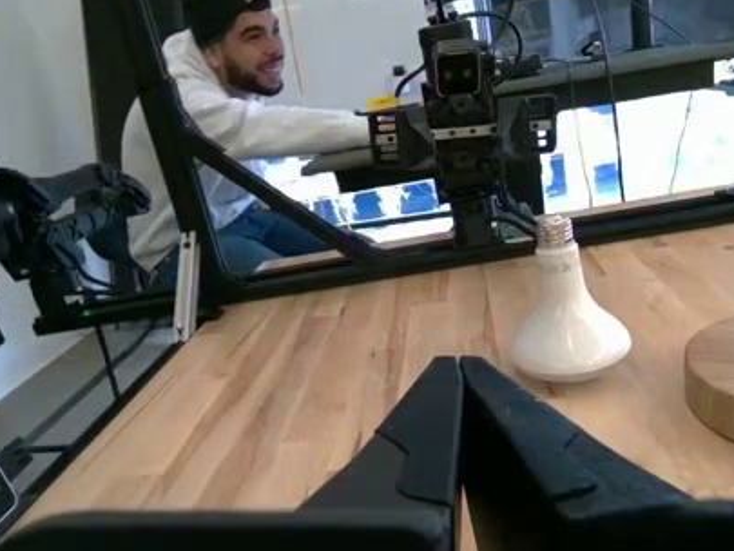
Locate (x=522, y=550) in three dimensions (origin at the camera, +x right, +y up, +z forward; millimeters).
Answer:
(18, -31, 65)

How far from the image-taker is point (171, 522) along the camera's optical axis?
3.6 cm

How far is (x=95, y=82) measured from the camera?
113.74 inches

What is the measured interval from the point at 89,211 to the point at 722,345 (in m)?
0.851

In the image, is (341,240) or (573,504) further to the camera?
(341,240)

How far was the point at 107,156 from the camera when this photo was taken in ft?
9.556

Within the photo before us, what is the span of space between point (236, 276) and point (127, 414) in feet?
0.993

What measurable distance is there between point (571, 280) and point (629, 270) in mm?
236

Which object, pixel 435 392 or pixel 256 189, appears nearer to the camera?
pixel 435 392

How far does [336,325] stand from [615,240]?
1.223 feet

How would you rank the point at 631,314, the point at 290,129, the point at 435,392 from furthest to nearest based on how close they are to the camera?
the point at 290,129
the point at 631,314
the point at 435,392

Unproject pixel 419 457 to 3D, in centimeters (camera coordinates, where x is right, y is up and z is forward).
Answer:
(0.6, -2.1, 6.7)

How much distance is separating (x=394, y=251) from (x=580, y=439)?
2.461 feet

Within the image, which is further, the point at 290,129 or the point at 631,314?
the point at 290,129

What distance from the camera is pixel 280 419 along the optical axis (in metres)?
0.493

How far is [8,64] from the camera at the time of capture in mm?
2846

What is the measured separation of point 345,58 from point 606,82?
2099mm

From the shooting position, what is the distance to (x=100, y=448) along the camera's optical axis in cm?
51.1

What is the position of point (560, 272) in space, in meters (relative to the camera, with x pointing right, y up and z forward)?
(0.146, 0.002, 0.434)

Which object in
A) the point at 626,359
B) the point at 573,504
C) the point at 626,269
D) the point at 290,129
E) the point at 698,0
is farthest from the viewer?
the point at 698,0

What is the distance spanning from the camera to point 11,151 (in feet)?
9.289

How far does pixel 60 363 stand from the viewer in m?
3.101

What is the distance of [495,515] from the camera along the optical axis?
7.8 cm
